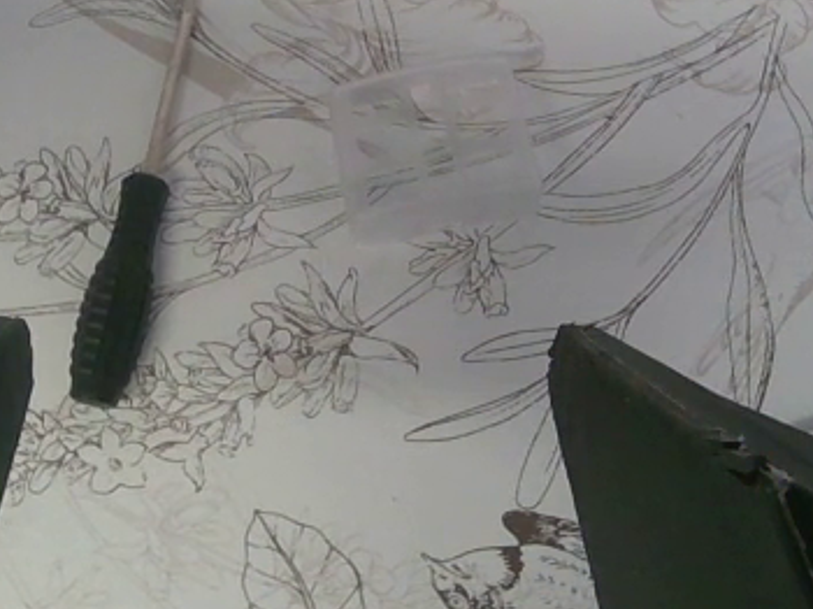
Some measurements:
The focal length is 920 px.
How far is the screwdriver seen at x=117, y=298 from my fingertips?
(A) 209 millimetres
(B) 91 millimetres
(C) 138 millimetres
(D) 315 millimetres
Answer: (C) 138 millimetres
